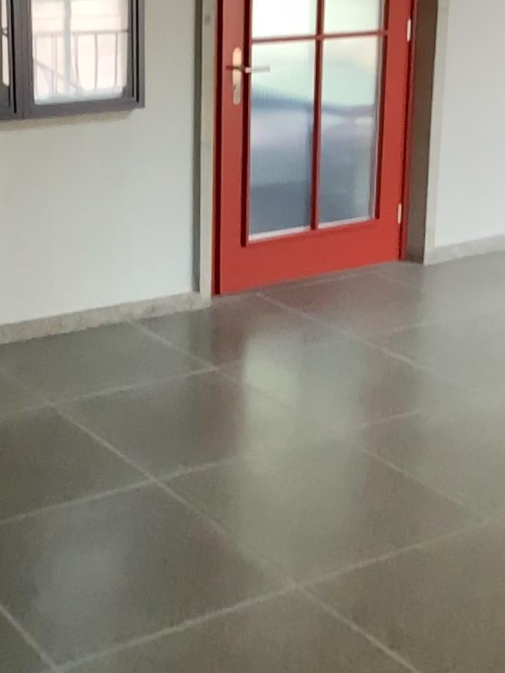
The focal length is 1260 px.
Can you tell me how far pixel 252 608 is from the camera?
3077 millimetres

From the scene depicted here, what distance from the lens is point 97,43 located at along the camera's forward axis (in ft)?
15.8

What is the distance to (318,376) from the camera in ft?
14.9

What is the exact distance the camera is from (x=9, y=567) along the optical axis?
322 cm

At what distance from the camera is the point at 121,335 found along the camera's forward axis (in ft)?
16.2

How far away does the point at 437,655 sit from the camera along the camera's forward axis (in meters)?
2.93

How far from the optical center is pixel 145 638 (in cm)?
294

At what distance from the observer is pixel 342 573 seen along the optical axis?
3.25 m
